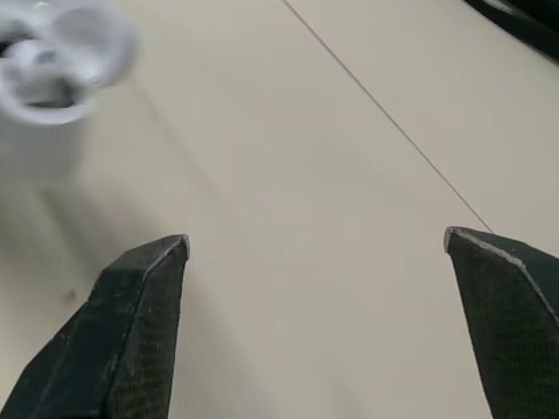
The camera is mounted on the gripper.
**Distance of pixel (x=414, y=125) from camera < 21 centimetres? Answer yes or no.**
no

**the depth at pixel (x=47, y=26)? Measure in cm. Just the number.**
13.3

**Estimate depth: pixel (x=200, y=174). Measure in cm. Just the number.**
27.1

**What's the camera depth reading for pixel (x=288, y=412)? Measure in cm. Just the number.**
20.8

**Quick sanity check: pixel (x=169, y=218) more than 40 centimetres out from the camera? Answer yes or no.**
no

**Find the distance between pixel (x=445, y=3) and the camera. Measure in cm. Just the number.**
45.8

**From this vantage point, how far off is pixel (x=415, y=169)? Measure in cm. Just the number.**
31.1

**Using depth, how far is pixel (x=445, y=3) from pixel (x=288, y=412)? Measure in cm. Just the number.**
38.9

